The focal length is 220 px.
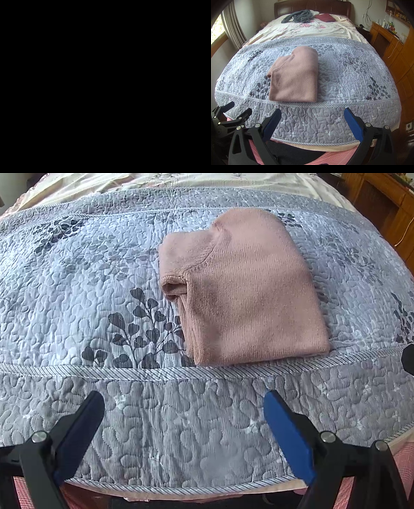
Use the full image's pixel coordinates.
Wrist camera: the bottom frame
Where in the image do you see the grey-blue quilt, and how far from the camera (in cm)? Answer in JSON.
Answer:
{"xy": [50, 303], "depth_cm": 31.1}

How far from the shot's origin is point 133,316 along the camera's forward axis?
31.9 cm

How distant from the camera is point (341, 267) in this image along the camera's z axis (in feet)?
1.347

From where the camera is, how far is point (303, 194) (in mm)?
643

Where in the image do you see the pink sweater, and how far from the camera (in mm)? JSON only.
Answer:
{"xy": [242, 296], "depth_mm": 292}

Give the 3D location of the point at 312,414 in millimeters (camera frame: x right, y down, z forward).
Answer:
(155, 105, 271)

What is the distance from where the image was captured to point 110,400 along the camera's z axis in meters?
0.253

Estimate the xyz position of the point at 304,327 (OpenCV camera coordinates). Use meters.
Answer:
(0.140, -0.018, 0.284)

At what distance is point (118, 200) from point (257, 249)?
50.8 centimetres

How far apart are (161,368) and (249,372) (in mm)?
122

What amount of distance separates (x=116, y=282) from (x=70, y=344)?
0.135 meters

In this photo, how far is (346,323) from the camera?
33.9cm

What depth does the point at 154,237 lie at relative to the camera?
17.52 inches

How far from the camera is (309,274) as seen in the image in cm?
29.7

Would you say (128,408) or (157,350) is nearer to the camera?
(128,408)

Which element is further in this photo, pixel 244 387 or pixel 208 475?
pixel 244 387

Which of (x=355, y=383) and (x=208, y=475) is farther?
(x=355, y=383)

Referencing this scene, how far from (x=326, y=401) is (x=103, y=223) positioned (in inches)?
25.51

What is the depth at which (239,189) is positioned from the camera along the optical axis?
2.002 feet
